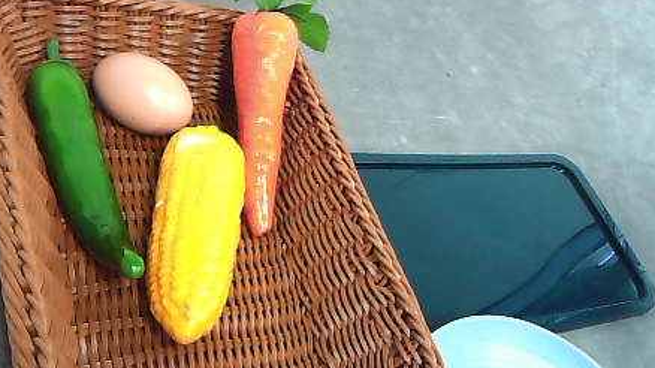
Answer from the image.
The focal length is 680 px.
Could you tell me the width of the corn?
Measured across, the corn comes to 4.5 centimeters.
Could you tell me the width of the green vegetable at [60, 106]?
Measured across, the green vegetable at [60, 106] comes to 2.9 centimeters.
